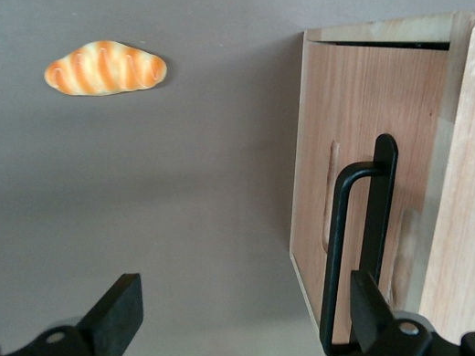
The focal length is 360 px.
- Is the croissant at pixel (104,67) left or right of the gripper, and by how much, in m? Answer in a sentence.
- The side-to-side move that centers the gripper on the croissant at pixel (104,67) is 0.178 meters left.
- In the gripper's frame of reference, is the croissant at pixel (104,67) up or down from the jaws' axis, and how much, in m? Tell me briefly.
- You'd move 0.103 meters up.
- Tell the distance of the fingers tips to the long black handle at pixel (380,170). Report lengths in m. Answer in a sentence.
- The gap between the jaw tips and the long black handle at pixel (380,170) is about 0.123 meters.
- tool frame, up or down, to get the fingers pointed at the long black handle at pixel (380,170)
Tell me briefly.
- Go up.
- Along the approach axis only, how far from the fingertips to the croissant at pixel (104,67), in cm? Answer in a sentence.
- Along where the gripper points, the separation between its tips and the croissant at pixel (104,67) is 26.5 centimeters.
